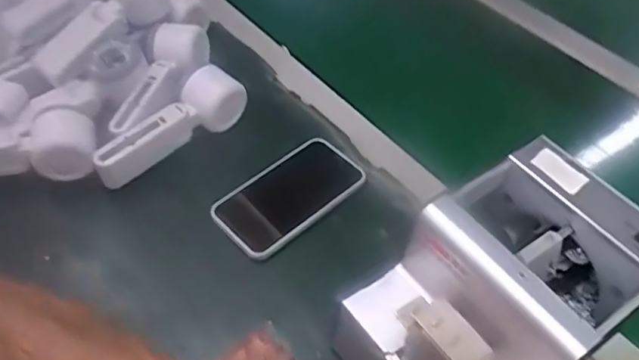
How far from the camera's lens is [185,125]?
21.15 inches

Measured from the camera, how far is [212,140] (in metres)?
0.545

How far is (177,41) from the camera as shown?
0.560 metres

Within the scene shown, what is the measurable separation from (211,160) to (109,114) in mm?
106

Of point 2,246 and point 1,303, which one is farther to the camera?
point 2,246

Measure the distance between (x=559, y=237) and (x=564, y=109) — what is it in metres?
0.686

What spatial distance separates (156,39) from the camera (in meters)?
0.552

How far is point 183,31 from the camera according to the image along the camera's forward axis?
567 millimetres

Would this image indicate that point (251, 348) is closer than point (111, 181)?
Yes

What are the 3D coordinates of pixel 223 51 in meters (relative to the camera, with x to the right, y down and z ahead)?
(-0.103, -0.138, 0.597)

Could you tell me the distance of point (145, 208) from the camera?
0.519 metres

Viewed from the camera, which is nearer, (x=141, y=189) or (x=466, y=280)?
(x=466, y=280)

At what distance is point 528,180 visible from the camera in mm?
407

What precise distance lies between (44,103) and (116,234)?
0.462 ft

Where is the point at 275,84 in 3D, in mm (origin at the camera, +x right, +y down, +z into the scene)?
(-49, -106, 623)

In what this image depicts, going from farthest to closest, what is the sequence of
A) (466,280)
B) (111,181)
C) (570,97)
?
(570,97), (111,181), (466,280)

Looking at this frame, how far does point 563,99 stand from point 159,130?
72.7 centimetres

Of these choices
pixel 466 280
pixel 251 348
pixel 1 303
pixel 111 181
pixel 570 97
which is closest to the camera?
pixel 1 303

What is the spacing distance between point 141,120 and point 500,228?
330 mm

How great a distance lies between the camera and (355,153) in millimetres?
578

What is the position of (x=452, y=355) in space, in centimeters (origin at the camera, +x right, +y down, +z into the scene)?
(8.2, 10.8, 34.7)

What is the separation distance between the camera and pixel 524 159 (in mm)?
397

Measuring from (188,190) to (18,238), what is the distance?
0.577 ft
